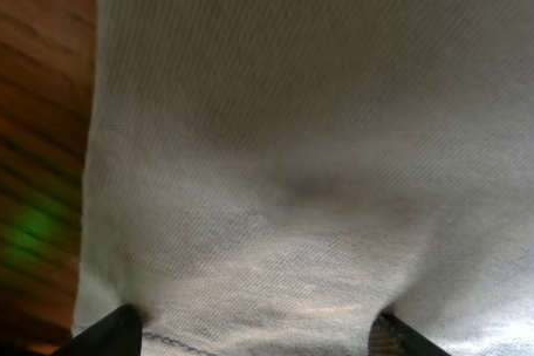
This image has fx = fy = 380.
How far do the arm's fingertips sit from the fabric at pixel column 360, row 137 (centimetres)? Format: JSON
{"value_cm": 5.6}
